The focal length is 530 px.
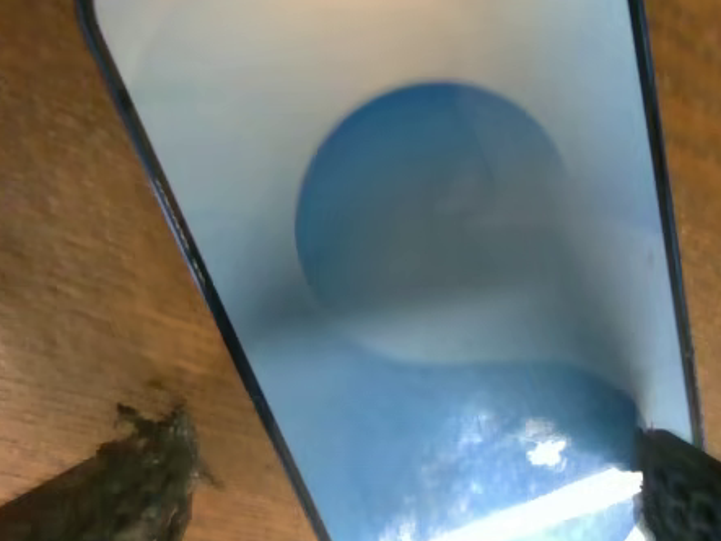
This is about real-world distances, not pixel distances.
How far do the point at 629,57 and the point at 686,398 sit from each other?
6.8 cm

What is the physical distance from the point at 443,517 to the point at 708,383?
0.201ft

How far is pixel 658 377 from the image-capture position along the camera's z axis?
98mm

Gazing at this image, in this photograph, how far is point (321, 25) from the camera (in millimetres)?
81

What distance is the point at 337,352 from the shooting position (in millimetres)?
96

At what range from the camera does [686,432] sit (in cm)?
10.3

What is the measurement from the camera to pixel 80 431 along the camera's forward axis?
0.10 meters

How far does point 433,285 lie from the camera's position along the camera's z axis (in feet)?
0.30

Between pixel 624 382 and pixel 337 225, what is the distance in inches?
2.47

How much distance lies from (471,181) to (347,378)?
0.04m

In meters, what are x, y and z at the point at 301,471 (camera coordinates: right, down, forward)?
(-0.011, 0.039, 0.104)

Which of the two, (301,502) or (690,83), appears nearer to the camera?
(690,83)

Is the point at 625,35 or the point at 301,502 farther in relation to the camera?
the point at 301,502

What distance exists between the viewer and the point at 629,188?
8.8cm

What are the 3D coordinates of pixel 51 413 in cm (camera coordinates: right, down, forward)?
(-5.5, 2.6, 10.1)

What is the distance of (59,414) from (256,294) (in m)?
0.04

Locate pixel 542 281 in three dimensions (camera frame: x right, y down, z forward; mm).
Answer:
(33, 2, 92)

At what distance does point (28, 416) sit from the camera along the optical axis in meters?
0.10

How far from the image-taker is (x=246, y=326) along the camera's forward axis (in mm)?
95

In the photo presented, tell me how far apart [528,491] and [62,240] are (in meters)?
0.10
